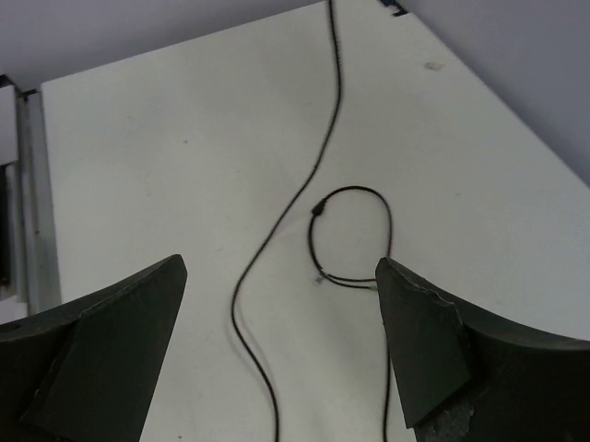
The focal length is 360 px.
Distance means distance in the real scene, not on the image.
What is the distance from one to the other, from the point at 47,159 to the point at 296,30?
19.38 inches

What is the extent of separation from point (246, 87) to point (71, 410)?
1.998 ft

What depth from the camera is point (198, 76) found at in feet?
2.082

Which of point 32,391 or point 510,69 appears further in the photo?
point 510,69

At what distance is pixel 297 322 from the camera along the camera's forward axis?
42.1 centimetres

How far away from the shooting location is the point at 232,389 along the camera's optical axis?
0.389 meters

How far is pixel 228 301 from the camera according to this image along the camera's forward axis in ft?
1.432

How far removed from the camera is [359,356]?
0.399 metres

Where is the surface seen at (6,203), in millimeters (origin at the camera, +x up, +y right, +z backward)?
(34, -422, -522)

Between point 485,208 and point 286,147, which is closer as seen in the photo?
point 485,208

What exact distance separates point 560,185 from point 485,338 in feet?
1.768

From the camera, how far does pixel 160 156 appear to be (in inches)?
21.72

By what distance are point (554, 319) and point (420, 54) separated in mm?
477

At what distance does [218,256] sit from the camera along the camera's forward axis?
0.466 meters

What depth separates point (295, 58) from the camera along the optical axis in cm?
64.5

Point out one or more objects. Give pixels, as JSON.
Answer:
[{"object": "cable run", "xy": [268, 239]}]

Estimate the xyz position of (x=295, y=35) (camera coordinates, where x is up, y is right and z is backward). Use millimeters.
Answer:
(361, 0, -678)

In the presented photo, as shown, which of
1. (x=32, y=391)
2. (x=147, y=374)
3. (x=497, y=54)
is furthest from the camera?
(x=497, y=54)
